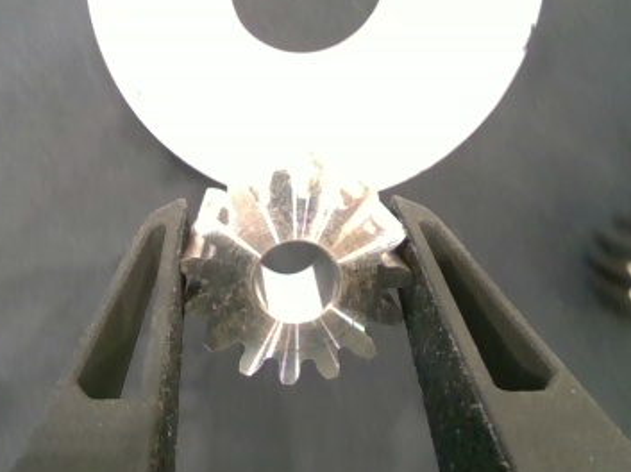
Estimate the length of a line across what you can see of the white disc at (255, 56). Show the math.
True span ~ 13.1 cm
Edges: (104, 56), (522, 56)
Apparent span = 522 - 104 = 418 px
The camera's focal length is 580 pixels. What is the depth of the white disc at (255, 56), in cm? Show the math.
Distance from the camera = focal length * true span / apparent span = 580 * 13.1 / 418 = 18.2 cm
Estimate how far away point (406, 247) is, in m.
0.105
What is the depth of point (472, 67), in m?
0.178
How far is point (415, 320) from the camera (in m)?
0.101
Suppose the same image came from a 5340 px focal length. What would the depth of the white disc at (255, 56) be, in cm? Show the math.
Distance from the camera = focal length * true span / apparent span = 5340 * 13.1 / 418 = 167.4 cm
